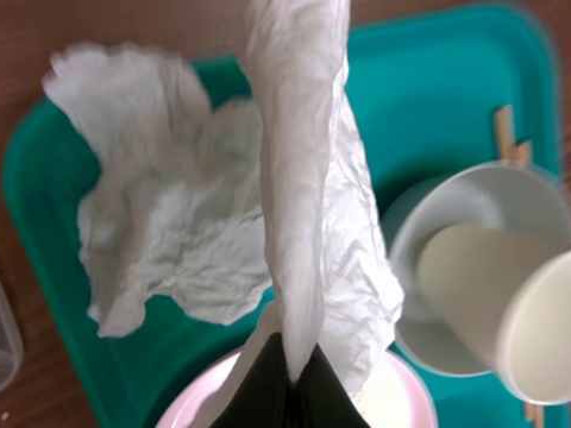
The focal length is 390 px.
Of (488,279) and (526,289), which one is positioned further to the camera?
(488,279)

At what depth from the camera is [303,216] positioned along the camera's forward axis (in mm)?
87

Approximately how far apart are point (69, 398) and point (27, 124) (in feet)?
0.506

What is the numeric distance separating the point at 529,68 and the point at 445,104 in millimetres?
52

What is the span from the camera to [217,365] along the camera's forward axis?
0.218 m

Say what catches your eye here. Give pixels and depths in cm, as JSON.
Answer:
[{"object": "tray", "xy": [175, 339], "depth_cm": 22.7}]

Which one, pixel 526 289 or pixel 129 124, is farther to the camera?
pixel 129 124

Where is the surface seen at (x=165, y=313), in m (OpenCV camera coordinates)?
(-0.069, 0.057, 0.223)

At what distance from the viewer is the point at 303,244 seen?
86mm

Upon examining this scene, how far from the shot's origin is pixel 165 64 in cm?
18.7

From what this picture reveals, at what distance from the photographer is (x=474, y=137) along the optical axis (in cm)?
23.7

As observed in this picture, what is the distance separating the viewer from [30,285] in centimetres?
20.6

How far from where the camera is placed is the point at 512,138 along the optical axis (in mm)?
238

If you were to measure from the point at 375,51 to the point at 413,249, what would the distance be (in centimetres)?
11.8

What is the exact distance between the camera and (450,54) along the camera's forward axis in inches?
8.68

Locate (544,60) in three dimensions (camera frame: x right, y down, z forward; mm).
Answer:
(152, -90, 221)

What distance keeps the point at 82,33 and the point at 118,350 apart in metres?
0.168

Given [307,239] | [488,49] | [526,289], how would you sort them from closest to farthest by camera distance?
1. [307,239]
2. [526,289]
3. [488,49]
